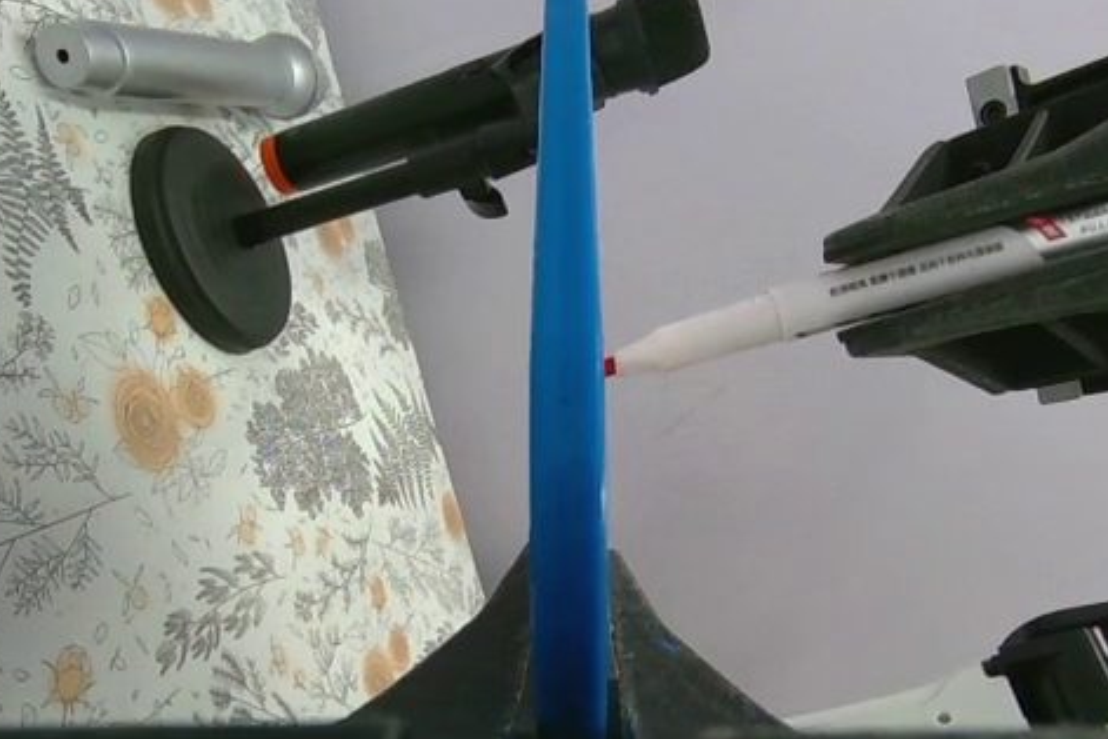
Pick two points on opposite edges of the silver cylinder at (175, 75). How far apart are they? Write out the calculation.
Real size ≈ 3.1 cm
Opposite edges: (174, 100), (178, 34)
Size in pixels = √((178 - 174)² + (100 - 34)²) = 66 px
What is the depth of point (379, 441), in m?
0.634
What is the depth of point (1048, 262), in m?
0.157
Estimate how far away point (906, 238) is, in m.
0.155
